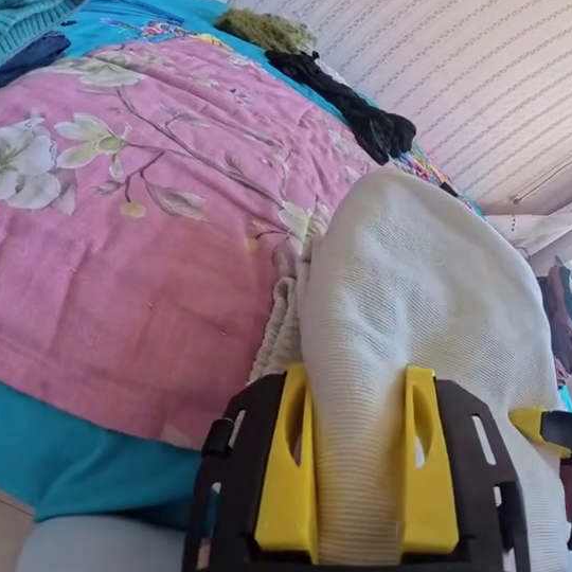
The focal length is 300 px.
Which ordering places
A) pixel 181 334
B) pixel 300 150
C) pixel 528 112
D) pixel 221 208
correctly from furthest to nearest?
pixel 528 112, pixel 300 150, pixel 221 208, pixel 181 334

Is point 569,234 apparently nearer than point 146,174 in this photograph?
No

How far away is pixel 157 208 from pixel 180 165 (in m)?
0.062

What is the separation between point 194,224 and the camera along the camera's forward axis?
0.232 metres

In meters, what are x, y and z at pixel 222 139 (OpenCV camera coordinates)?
(-0.076, -0.164, 0.325)

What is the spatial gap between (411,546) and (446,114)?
6.731 feet

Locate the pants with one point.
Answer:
[416, 311]

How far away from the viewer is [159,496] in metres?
0.137

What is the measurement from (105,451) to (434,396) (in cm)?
16.7

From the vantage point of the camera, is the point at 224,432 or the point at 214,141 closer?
the point at 224,432

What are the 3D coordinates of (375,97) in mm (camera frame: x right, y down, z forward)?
(439, -1133, 1570)

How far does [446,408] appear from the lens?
8.0 cm

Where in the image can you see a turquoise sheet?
[15, 414]

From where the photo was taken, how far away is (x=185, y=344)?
179mm

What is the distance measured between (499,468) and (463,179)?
7.193 feet

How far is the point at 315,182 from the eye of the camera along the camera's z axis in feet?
1.280

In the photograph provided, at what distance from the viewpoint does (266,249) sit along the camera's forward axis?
0.852 ft

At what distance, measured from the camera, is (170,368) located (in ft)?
0.549

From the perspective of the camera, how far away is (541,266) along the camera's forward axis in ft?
5.618

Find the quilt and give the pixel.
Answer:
(87, 234)
